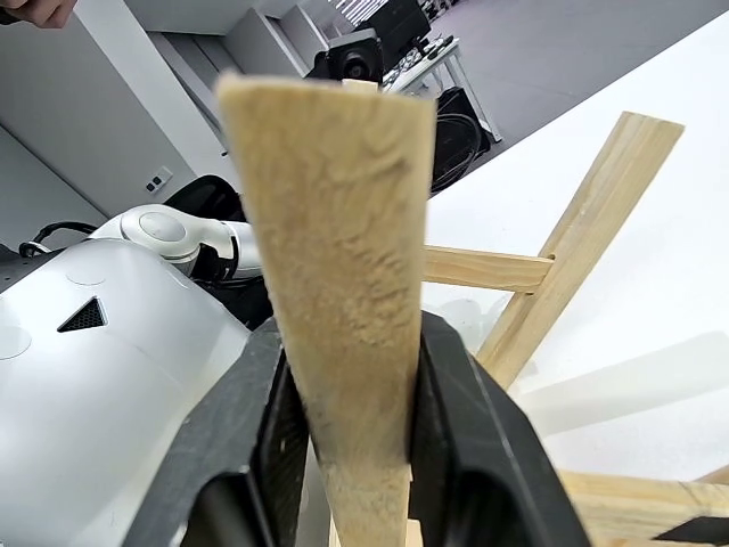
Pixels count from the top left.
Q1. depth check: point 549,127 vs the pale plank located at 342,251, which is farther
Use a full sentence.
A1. Checking point 549,127 against the pale plank located at 342,251, the farther from the camera turns out to be point 549,127.

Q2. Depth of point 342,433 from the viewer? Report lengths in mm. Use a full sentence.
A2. From where the picture was taken, point 342,433 is about 72 millimeters away.

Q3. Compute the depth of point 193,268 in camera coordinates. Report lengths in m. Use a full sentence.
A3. The estimated depth of point 193,268 from the camera is 0.328 meters.

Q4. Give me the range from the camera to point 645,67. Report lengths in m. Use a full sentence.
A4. From the viewpoint of this photo, point 645,67 is 0.486 meters away.

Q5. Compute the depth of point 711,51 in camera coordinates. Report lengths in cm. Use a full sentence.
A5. The estimated depth of point 711,51 from the camera is 41.6 centimeters.

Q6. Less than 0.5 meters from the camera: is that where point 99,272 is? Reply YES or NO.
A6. YES

